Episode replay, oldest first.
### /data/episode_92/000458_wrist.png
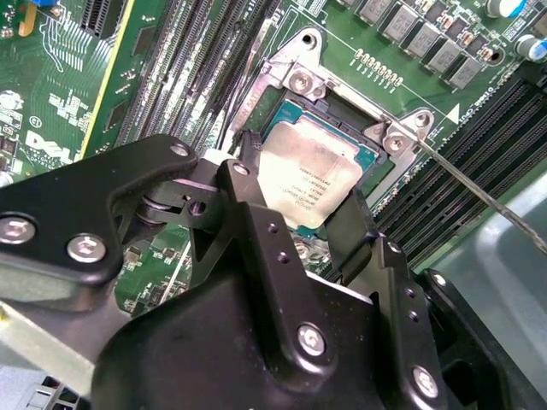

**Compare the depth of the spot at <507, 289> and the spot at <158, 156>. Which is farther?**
spot at <507, 289>

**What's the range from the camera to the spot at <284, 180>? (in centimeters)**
15.0

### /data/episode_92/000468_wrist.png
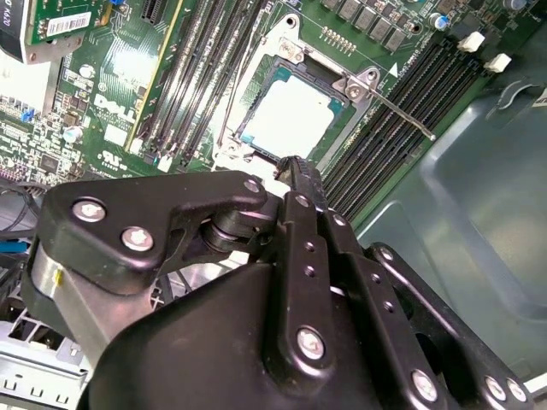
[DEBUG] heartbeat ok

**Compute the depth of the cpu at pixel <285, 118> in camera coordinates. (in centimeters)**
20.9

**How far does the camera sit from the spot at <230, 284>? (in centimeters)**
7.9

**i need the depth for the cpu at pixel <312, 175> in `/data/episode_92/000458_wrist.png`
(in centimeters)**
14.8

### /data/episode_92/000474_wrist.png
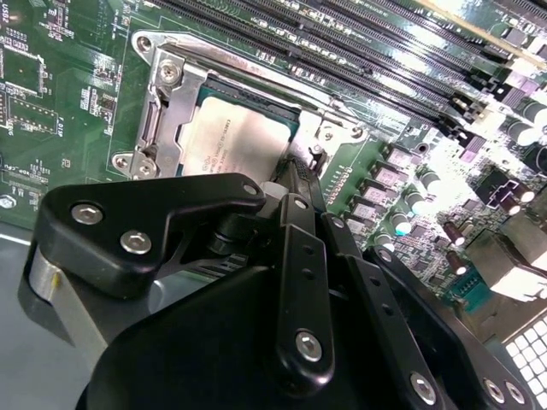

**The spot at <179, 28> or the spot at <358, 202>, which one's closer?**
spot at <179, 28>

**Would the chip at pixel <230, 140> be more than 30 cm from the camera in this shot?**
no

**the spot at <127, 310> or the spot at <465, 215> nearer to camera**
spot at <127, 310>

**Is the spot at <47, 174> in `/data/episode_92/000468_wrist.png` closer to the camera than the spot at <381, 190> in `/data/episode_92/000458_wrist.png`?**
no

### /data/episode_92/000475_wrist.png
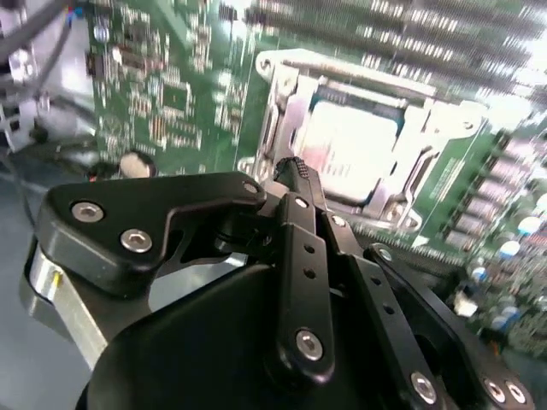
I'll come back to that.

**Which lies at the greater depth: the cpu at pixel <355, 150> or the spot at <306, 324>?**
cpu at pixel <355, 150>

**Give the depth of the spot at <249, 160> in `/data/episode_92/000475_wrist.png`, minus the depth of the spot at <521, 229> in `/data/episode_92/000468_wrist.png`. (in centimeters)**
3.7

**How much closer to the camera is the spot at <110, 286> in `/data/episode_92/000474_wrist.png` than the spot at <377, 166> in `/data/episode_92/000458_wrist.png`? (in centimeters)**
7.8

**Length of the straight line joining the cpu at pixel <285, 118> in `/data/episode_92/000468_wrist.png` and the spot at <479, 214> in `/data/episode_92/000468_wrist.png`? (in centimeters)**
12.0

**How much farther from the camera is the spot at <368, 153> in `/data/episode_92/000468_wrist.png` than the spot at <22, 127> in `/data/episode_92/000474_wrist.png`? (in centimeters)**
7.4

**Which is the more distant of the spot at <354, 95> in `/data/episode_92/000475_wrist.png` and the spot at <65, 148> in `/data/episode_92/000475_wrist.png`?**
spot at <65, 148> in `/data/episode_92/000475_wrist.png`

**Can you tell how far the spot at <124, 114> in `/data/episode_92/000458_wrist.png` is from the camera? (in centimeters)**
13.4

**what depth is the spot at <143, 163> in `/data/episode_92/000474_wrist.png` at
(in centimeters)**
15.5

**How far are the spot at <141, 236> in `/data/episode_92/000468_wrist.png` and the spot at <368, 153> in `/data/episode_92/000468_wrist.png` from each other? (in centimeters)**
18.3

